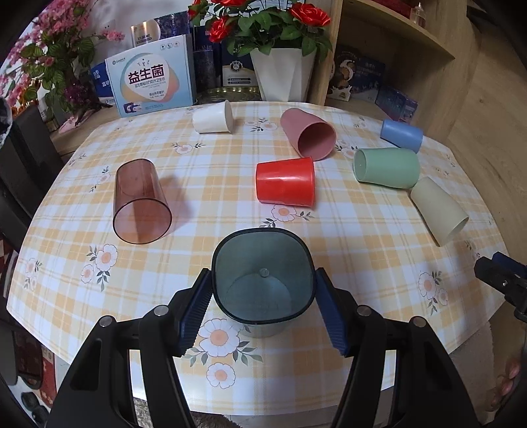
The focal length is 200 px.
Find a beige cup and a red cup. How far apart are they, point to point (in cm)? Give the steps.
Beige cup: at (425, 197), depth ≈ 24.4 cm
Red cup: at (286, 181), depth ≈ 22.2 cm
Gap across the image ≈ 23.3 cm
Depth gap = 24.4 - 22.2 = 2.2 cm
Straight-line distance = √(gap across the image² + depth gap²) = √(23.3² + 2.2²) = 23.4 cm
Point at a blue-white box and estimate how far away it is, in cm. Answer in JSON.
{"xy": [151, 76], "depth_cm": 41.5}
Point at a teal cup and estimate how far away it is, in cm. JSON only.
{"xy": [392, 167], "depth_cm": 26.0}
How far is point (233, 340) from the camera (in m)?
0.16
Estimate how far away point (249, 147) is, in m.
0.34
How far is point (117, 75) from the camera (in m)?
0.38
